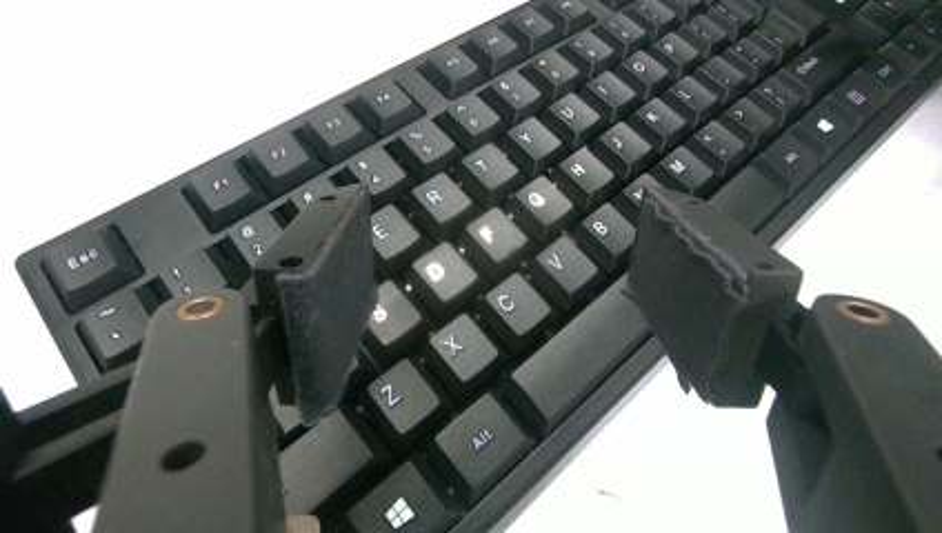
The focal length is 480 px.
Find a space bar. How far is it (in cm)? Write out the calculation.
Location: (567, 369)
Opposite edges: (560, 334), (604, 381)
Span in pixels = sqrt((604 - 560)^2 + (381 - 334)^2) = 64 px
Physical span ≈ 1.6 cm
Distance from the camera = focal length * physical span / span in pixels = 480 * 1.6 / 64 = 12.0 cm
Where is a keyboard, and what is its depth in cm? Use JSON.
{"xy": [720, 101], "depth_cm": 17.4}
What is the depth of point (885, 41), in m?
0.201
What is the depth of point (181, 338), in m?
0.066
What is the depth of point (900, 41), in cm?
20.0
